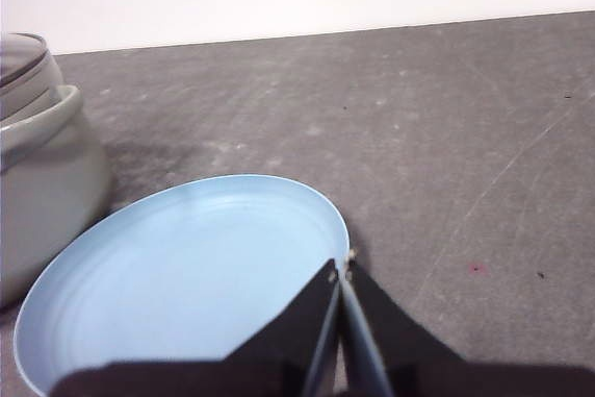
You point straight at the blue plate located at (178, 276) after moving 10.9 cm left and 10.2 cm down.
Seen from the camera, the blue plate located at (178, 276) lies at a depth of 31.5 cm.
